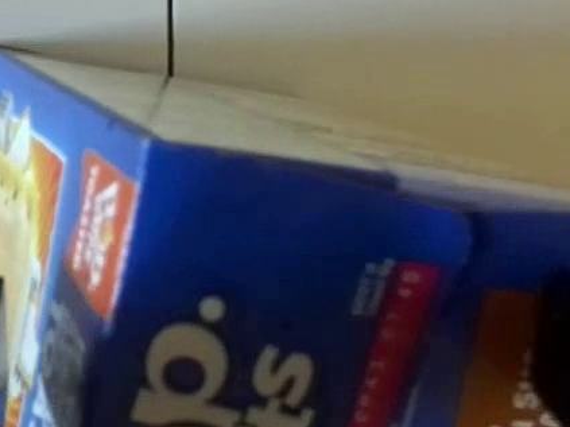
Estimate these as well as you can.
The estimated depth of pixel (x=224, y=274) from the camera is 5.7 inches.
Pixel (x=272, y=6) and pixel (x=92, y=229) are 5.7 inches apart.
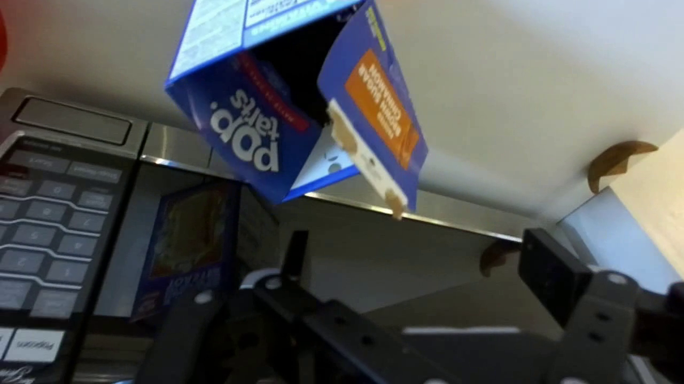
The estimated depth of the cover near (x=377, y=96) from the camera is 6.6 inches.
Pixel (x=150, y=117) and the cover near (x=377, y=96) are 9.3 inches apart.
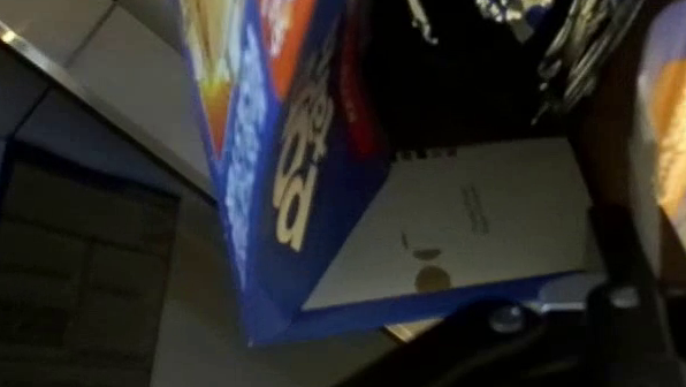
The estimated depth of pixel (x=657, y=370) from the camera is 3.9 inches.
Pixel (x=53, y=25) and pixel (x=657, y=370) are 10.0 inches apart.
